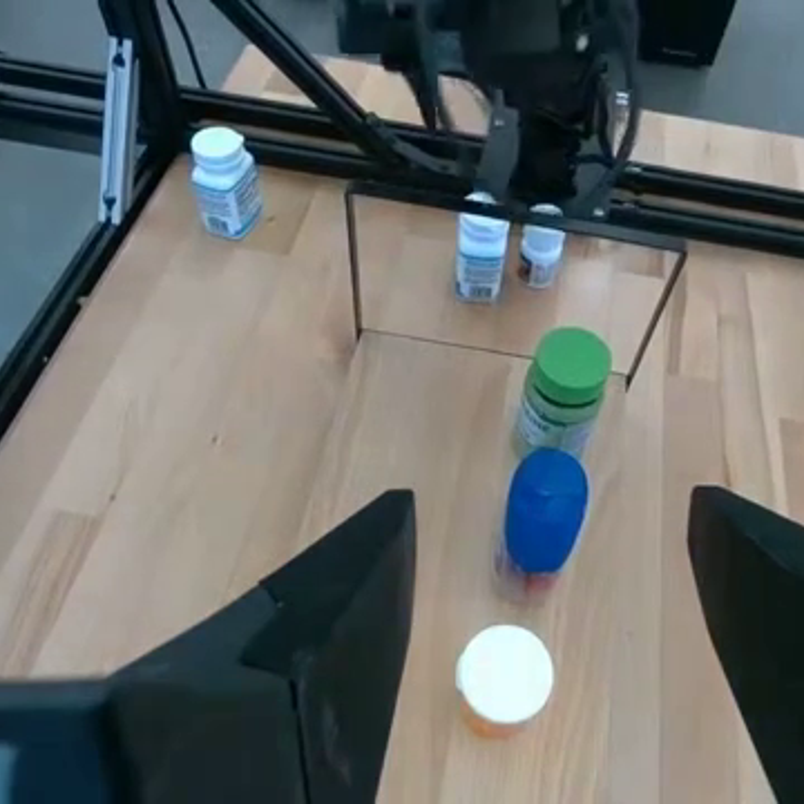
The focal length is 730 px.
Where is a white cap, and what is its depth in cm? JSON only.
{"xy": [503, 666], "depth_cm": 34.7}
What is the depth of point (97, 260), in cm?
60.9
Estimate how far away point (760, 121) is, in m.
2.179
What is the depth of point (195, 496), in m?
0.500
